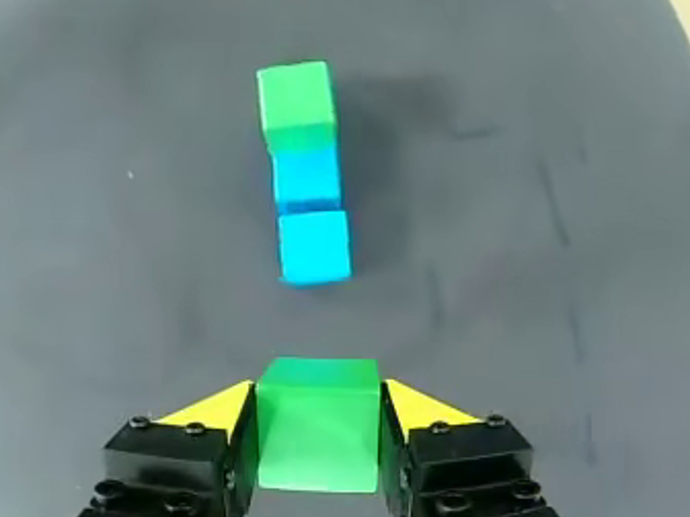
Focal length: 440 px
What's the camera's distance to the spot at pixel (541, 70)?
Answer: 0.243 m.
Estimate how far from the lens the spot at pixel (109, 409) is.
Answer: 0.205 m.
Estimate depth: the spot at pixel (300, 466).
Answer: 0.096 m.
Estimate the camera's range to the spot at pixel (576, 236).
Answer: 0.230 m.
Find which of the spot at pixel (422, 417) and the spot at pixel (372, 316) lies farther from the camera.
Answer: The spot at pixel (372, 316).
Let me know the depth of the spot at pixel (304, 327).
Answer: 0.217 m.
